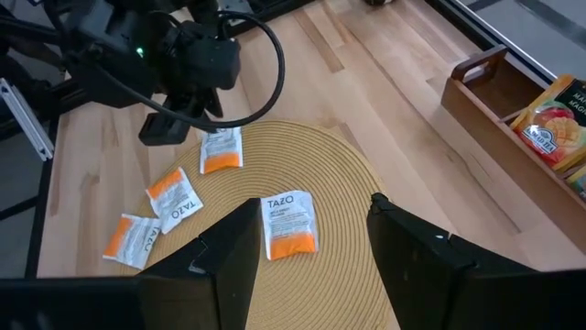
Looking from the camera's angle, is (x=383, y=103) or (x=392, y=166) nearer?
(x=392, y=166)

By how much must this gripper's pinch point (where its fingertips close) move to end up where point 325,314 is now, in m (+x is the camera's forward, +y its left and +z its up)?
(0.200, -0.025, -0.141)

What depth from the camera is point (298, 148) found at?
0.422 meters

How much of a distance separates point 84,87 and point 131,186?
0.237m

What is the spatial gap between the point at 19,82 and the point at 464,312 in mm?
721

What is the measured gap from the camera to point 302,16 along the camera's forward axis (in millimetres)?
572

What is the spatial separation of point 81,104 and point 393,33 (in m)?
0.614

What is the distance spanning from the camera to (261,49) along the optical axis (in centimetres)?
55.1

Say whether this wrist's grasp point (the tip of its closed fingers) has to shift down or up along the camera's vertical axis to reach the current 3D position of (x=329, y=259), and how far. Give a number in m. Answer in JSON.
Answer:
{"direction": "down", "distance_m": 0.092}

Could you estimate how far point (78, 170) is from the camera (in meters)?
0.508

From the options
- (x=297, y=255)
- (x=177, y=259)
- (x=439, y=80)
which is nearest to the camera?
(x=177, y=259)

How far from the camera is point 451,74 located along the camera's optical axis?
0.362 m

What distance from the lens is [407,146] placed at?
0.386 metres

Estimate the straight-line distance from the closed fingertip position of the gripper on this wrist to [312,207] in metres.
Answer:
0.265

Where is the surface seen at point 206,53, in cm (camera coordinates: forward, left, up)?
(32.1, 9.2, 11.7)

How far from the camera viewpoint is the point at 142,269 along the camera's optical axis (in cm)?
38.4

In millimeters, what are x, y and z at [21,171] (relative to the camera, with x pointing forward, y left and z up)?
(543, 498, -18)

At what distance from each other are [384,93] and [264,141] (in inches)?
7.50

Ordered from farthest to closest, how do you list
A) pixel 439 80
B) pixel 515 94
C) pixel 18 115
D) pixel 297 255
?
pixel 18 115 → pixel 439 80 → pixel 515 94 → pixel 297 255

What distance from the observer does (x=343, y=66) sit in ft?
1.584

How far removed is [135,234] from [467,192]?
43.0 cm

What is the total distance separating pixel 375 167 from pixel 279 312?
206 millimetres

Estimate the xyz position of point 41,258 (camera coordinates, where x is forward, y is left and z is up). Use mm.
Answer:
(433, 367, -142)

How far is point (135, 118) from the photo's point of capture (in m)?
0.539

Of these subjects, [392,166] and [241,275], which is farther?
[392,166]

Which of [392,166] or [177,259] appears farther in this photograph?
[392,166]

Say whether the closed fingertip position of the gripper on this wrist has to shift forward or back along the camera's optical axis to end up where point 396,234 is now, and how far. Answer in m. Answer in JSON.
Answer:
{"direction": "back", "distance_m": 0.026}
